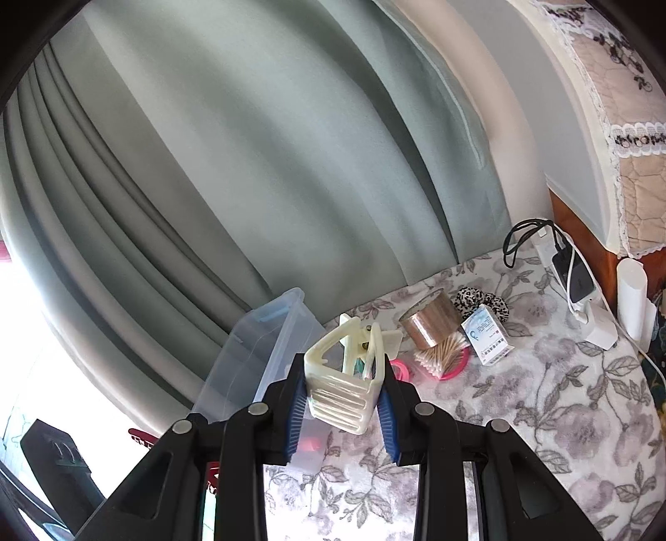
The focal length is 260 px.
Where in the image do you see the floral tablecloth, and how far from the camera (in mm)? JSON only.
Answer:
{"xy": [541, 416], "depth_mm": 195}

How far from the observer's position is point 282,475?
353 mm

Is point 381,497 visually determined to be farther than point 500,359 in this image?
No

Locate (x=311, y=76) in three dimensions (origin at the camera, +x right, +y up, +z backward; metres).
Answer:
(-0.034, 0.285, -0.246)

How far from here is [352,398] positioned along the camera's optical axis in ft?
0.344

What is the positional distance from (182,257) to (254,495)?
0.552 m

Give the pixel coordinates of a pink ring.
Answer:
(457, 369)

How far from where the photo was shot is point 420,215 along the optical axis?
379mm

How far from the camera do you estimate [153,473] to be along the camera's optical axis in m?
0.045

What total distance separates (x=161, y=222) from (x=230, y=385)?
379 millimetres

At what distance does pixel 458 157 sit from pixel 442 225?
0.407 feet

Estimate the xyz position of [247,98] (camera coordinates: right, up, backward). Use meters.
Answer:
(-0.137, 0.294, -0.286)

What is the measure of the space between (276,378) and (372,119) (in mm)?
365

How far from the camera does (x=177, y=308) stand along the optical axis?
1.528 feet

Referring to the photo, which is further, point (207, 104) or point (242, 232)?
point (242, 232)

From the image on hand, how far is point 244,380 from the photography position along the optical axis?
0.473m

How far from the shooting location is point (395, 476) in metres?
0.258

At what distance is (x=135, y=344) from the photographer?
332 mm

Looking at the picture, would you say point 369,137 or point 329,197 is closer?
point 369,137
